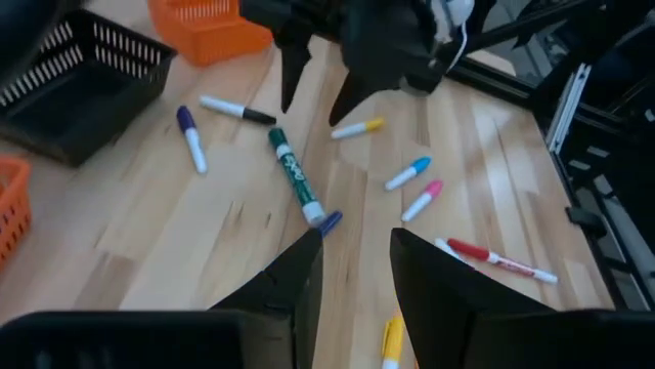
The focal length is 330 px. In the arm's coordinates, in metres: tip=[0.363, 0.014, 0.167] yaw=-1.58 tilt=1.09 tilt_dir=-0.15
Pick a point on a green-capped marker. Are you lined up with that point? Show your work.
Green-capped marker: at (312, 209)
Going straight down, the gripper lands: below the picture
Gap right in the picture ~ 0.014 m
Gap up in the picture ~ 0.135 m
Picture right, in the arm's axes = (cos(yaw), sin(yaw)) = (cos(-1.58), sin(-1.58)) = (-0.009, -1.000)
Picture up, in the arm's axes = (-sin(yaw), cos(yaw)) = (1.000, -0.009)
Move = gap right * picture right + gap up * picture up = 0.014 * (-0.009, -1.000) + 0.135 * (1.000, -0.009) = (0.135, -0.015) m
Target = tip + move = (0.363, 0.014) + (0.135, -0.015) = (0.498, -0.001) m
Distance to move = sqrt(0.135**2 + (-0.015)**2) = 0.136 m
Lined up (within 0.02 m)? 0.136 >= 0.02, so no
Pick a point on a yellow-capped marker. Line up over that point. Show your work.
Yellow-capped marker: at (362, 127)
Going straight down, the gripper lands: below the picture
Gap right in the picture ~ 0.075 m
Gap up in the picture ~ 0.281 m
Picture right, in the arm's axes = (cos(yaw), sin(yaw)) = (cos(-1.58), sin(-1.58)) = (-0.009, -1.000)
Picture up, in the arm's axes = (-sin(yaw), cos(yaw)) = (1.000, -0.009)
Move = gap right * picture right + gap up * picture up = 0.075 * (-0.009, -1.000) + 0.281 * (1.000, -0.009) = (0.280, -0.078) m
Target = tip + move = (0.363, 0.014) + (0.280, -0.078) = (0.643, -0.064) m
Distance to move = sqrt(0.280**2 + (-0.078)**2) = 0.291 m
Lined up before moving (within 0.02 m)? 0.291 >= 0.02, so no
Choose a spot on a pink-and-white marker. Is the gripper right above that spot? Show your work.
Pink-and-white marker: at (433, 190)
Going straight down, the gripper lands: below the picture
Gap right in the picture ~ 0.158 m
Gap up in the picture ~ 0.196 m
Picture right, in the arm's axes = (cos(yaw), sin(yaw)) = (cos(-1.58), sin(-1.58)) = (-0.009, -1.000)
Picture up, in the arm's axes = (-sin(yaw), cos(yaw)) = (1.000, -0.009)
Move = gap right * picture right + gap up * picture up = 0.158 * (-0.009, -1.000) + 0.196 * (1.000, -0.009) = (0.195, -0.160) m
Target = tip + move = (0.363, 0.014) + (0.195, -0.160) = (0.558, -0.146) m
Distance to move = sqrt(0.195**2 + (-0.160)**2) = 0.252 m
Lined up (within 0.02 m)? 0.252 >= 0.02, so no
